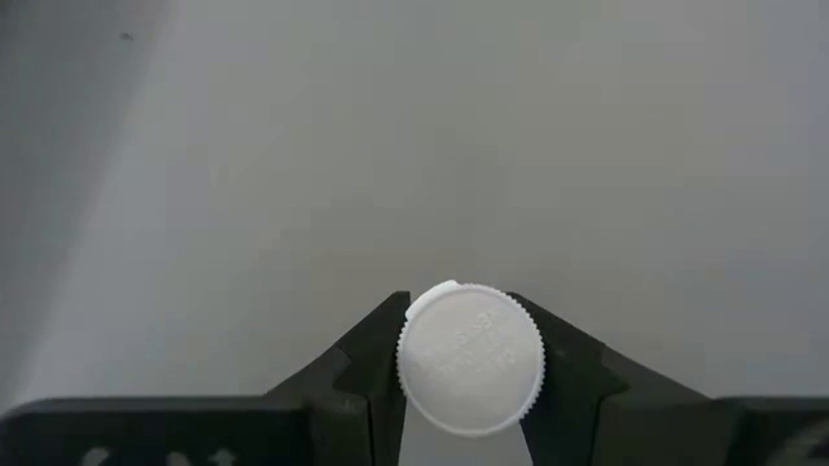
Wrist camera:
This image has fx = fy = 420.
Operator: I'm curious how wide the white-capped bottle is. In cm, please.
Robot: The white-capped bottle: about 2.6 cm.
Operator: The white-capped bottle is how far from the camera, in cm?
Robot: Somewhere near 7.3 cm.
